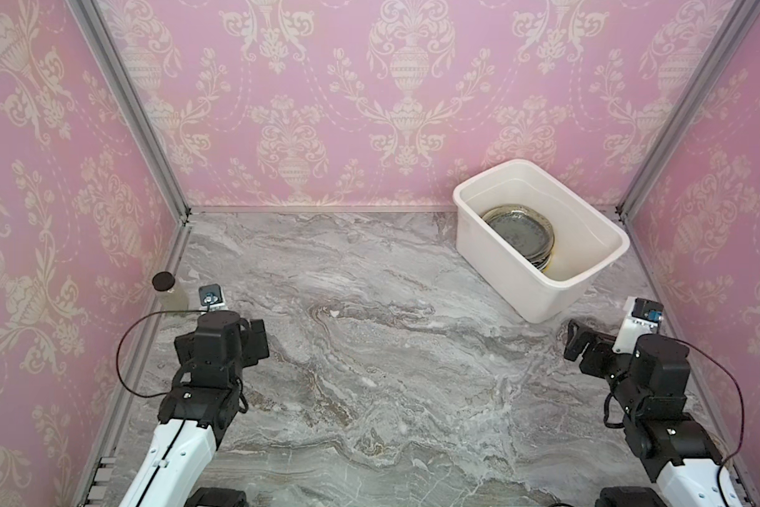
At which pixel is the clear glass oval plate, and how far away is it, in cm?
(532, 235), 111.5 cm
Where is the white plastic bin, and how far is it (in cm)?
(584, 237), 101.1 cm
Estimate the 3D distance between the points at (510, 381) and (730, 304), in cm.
46.5
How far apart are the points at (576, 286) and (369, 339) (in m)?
0.430
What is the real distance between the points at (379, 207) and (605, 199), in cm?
61.6
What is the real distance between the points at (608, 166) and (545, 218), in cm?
23.2
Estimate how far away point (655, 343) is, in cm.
62.3
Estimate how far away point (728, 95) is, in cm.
92.3
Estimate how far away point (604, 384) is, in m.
0.932
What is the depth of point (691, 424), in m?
0.585
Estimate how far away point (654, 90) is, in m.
1.003
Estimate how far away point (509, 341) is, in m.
0.990
